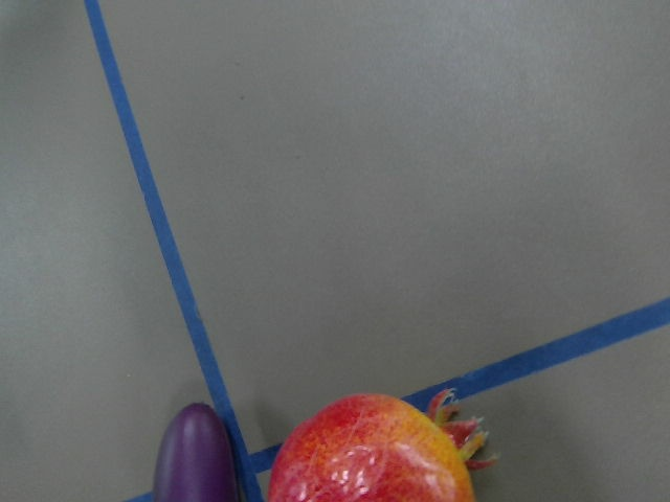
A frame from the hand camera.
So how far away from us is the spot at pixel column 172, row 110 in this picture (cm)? Roughly 28.6 cm.
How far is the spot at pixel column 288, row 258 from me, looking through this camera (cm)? Roughly 25.3 cm.
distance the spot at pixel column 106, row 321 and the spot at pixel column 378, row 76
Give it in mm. Roughly 208 mm.
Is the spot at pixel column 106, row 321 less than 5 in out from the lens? No.
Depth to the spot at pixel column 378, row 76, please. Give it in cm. Roughly 24.9 cm.
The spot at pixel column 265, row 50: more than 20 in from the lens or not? No.
